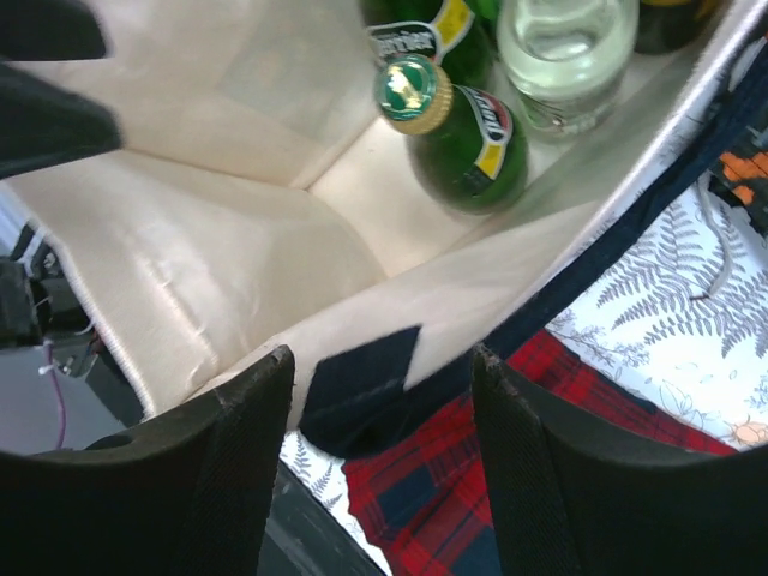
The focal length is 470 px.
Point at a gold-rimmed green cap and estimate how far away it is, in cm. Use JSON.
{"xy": [414, 90], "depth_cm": 17.4}
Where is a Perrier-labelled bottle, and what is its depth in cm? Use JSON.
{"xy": [468, 147], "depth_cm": 22.2}
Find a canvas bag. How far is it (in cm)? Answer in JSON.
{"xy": [204, 263], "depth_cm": 20.5}
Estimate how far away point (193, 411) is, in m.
0.091
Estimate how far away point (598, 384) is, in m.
0.295
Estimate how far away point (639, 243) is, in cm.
31.5
